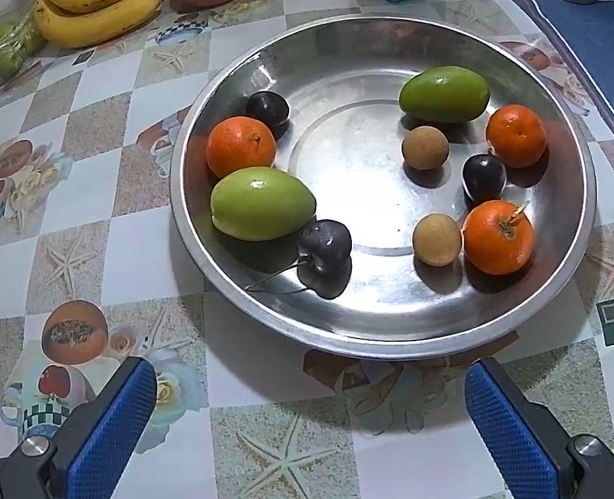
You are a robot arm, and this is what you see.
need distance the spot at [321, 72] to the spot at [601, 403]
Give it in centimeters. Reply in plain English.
Somewhere around 26.9 cm.
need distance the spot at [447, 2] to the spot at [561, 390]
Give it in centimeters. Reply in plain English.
Somewhere around 32.8 cm.
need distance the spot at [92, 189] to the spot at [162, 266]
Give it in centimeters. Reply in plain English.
Somewhere around 9.5 cm.
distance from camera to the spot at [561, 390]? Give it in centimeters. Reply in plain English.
16.1 cm.
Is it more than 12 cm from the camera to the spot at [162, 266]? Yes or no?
Yes
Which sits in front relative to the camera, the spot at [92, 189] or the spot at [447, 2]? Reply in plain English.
It's the spot at [92, 189].
